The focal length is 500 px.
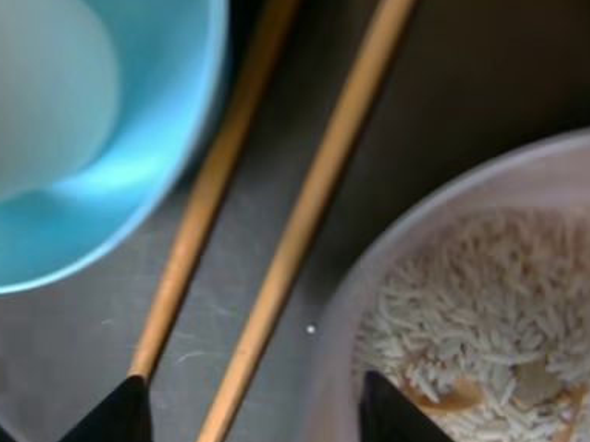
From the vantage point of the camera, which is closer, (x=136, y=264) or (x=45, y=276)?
(x=45, y=276)

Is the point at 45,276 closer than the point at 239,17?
Yes

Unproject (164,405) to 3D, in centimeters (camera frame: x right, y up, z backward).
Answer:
(-4.2, -5.9, -15.4)

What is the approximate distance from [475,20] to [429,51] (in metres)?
0.013

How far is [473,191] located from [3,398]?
164mm

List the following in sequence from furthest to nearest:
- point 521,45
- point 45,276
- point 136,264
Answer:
point 136,264, point 521,45, point 45,276

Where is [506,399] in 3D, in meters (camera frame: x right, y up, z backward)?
(0.054, -0.046, -0.133)

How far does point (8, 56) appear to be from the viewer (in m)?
0.085

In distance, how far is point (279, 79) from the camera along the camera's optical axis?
0.138 m

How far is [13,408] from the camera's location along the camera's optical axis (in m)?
0.162

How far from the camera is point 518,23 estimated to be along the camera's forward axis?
0.424ft

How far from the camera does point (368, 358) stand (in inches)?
5.38

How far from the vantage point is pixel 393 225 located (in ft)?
0.452

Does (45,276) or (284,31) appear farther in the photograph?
(284,31)

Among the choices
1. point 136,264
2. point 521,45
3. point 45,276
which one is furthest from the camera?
point 136,264

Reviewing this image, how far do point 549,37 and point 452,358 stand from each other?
0.083 metres

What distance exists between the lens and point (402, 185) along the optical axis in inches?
5.39

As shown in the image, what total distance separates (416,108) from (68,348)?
129mm

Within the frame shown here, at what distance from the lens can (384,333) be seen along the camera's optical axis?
0.136 m

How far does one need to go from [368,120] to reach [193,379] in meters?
0.093

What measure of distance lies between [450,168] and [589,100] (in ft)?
0.115

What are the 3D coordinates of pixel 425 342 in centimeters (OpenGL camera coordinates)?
(3.4, -3.2, -13.4)

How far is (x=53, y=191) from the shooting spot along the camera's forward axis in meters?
0.143
